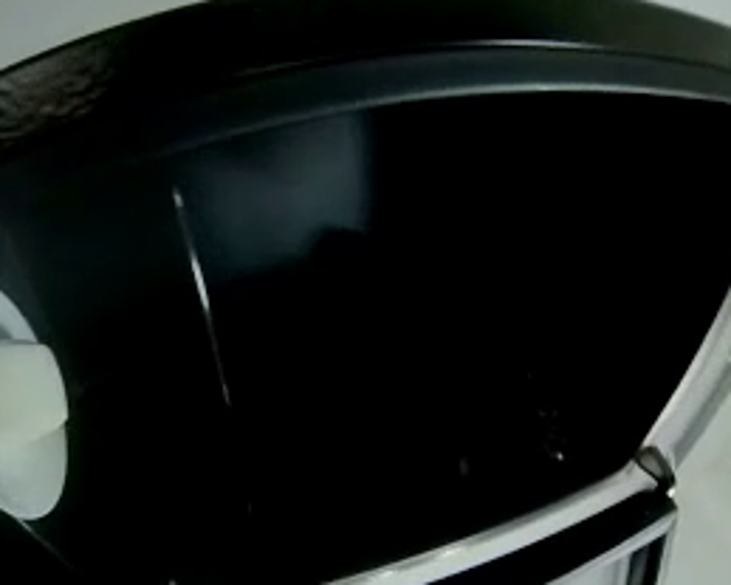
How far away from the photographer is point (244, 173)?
0.413 meters

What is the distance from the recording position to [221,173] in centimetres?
40.0

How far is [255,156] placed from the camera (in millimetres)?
411

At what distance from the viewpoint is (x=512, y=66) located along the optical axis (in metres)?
0.124

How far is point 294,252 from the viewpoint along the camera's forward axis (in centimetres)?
47.9

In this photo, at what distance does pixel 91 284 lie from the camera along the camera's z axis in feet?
1.224

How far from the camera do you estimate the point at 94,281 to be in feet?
1.226

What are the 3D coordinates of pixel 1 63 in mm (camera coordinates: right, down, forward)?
(-358, -287, 350)

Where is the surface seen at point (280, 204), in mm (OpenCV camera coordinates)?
(-82, -91, 447)

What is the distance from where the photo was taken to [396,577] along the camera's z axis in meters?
0.292
